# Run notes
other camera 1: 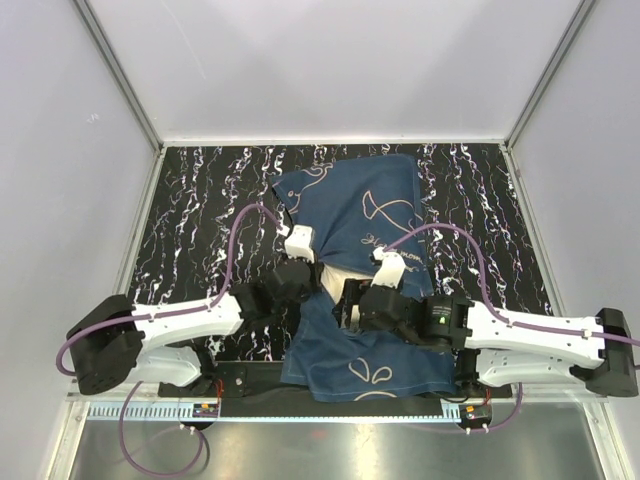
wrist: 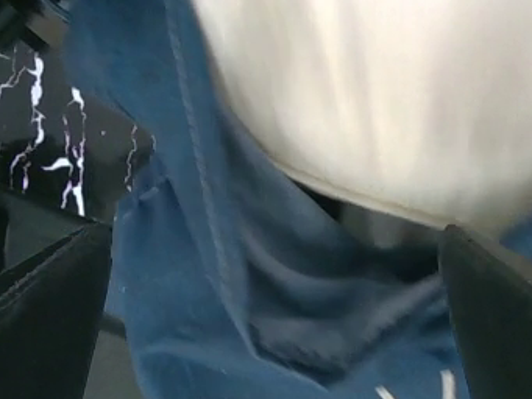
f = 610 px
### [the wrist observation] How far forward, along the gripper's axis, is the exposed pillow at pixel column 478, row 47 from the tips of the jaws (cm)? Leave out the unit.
5.6

